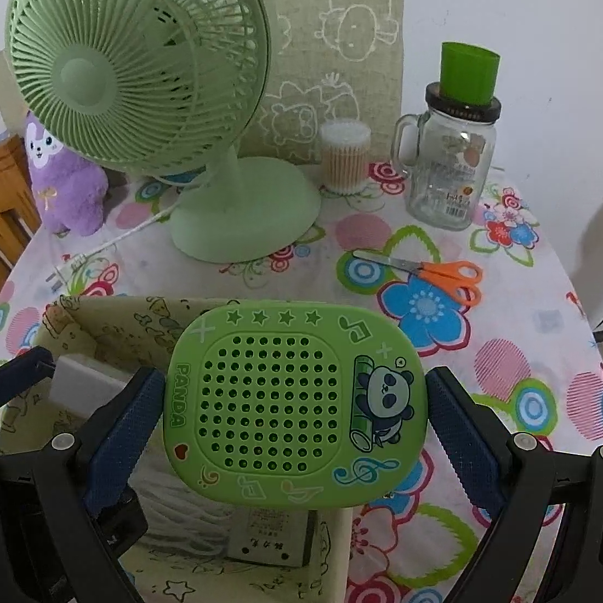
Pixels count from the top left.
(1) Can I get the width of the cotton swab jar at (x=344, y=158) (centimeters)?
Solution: 5.3cm
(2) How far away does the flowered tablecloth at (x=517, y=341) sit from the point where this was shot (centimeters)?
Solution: 24.2cm
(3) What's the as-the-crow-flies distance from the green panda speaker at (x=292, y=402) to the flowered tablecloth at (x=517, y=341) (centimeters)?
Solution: 23.6cm
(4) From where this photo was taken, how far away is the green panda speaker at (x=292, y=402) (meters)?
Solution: 0.107m
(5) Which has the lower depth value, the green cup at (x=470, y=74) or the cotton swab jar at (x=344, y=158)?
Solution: the green cup
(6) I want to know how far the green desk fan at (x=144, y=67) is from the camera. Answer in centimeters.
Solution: 14.6cm
